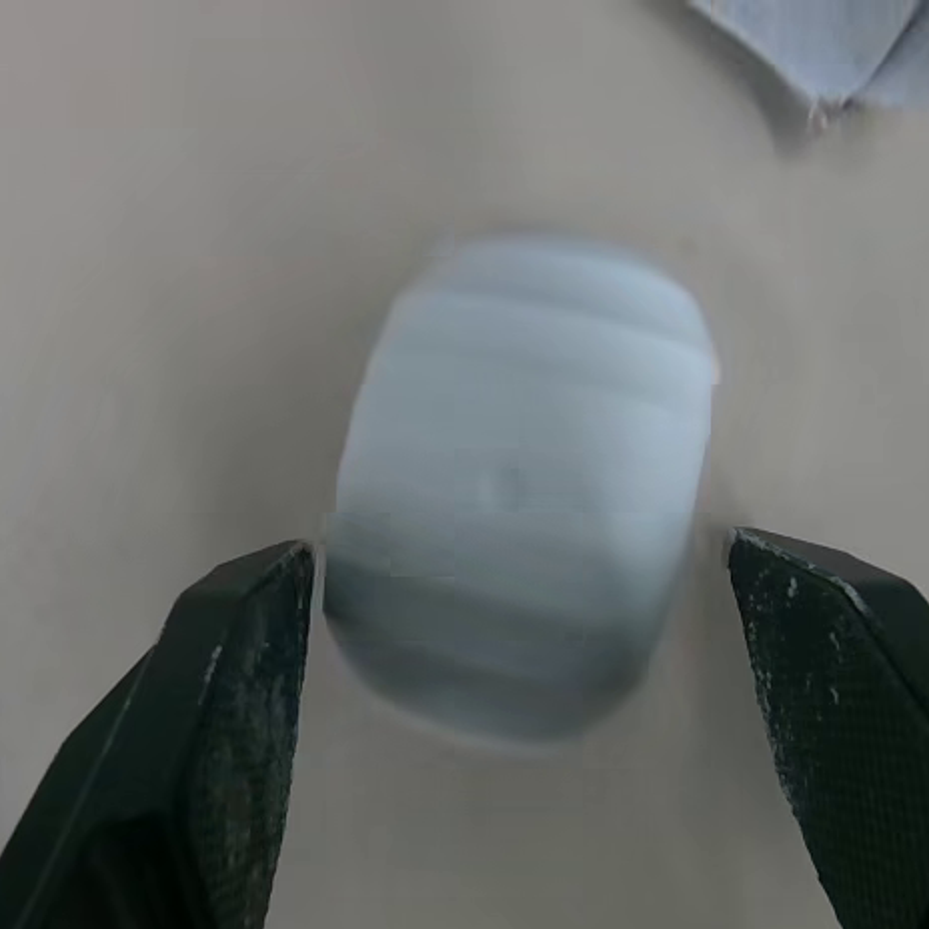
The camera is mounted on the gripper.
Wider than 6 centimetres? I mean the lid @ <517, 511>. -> No.
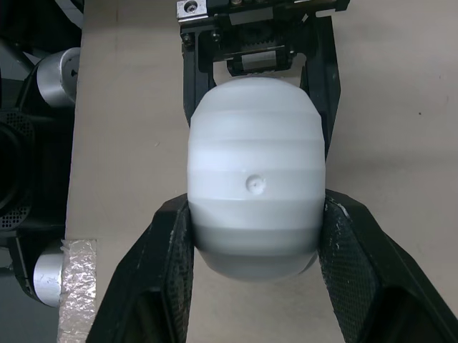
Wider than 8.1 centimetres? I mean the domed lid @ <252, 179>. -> No.
